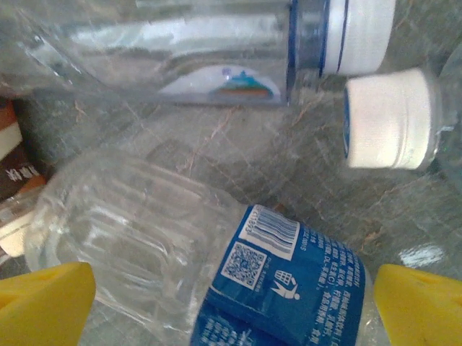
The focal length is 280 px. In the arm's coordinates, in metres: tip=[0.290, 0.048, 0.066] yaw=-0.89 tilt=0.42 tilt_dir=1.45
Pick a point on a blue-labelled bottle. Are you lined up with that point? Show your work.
Blue-labelled bottle: at (165, 238)
Spot straight below the gripper: (235, 276)
Error right in the picture ≈ -0.054 m
Error up in the picture ≈ -0.011 m, ignoring height (the point only appears above the landing spot because of the viewpoint)
Picture right, in the arm's axes = (cos(yaw), sin(yaw)) = (cos(-0.89), sin(-0.89)) = (0.629, -0.777)
Picture up, in the arm's axes = (-sin(yaw), cos(yaw)) = (0.777, 0.629)
Move = error right × picture right + error up × picture up = -0.054 × (0.629, -0.777) + (-0.011) × (0.777, 0.629) = (-0.043, 0.035) m
Target = tip + move = (0.290, 0.048) + (-0.043, 0.035) = (0.247, 0.083) m
Distance to move = √((-0.043)² + 0.035²) = 0.055 m
Lined up (within 0.02 m)? 0.055 ≥ 0.02, so no
